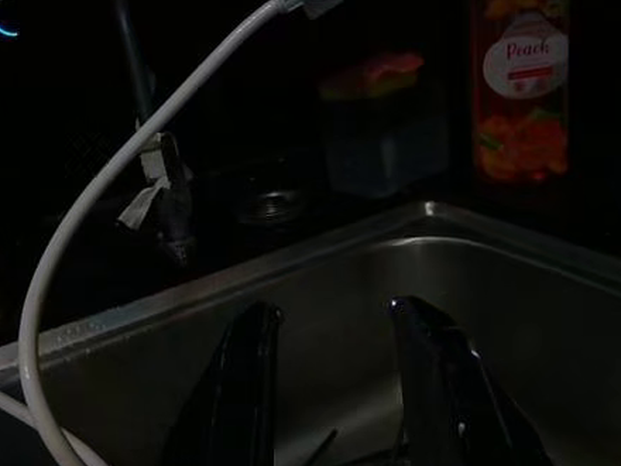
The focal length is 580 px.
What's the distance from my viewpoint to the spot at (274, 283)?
The depth is 54.3 cm.
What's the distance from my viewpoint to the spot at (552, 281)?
The depth is 48.3 cm.
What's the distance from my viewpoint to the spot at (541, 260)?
The depth is 49.6 cm.
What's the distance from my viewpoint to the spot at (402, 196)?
The depth is 62.3 cm.
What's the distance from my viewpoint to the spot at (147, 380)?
The depth is 50.7 cm.
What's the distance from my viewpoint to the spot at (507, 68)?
The depth is 53.7 cm.
